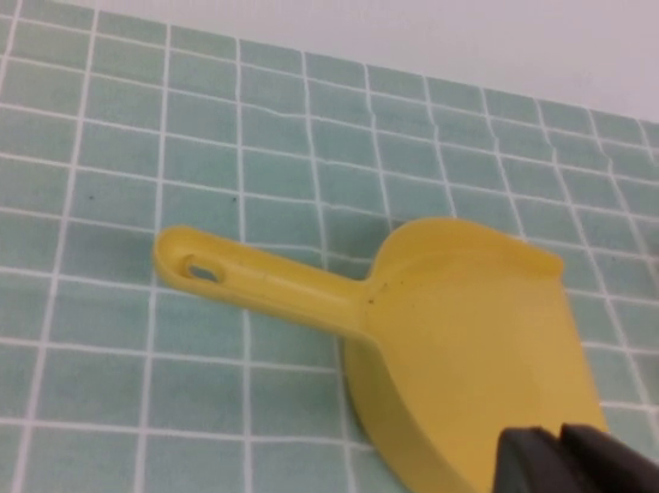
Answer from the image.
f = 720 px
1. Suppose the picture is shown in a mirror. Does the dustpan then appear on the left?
yes
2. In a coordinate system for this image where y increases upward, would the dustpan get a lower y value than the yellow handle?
yes
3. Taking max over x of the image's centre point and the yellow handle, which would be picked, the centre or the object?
the centre
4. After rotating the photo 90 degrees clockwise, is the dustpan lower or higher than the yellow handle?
lower
